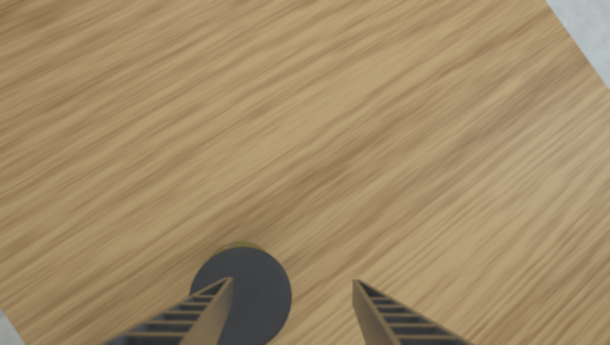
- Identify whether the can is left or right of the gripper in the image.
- Left, judging by the image.
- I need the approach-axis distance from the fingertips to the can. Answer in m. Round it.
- About 0.09 m.
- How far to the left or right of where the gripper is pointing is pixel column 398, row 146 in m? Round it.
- I'd say 0.12 m right.
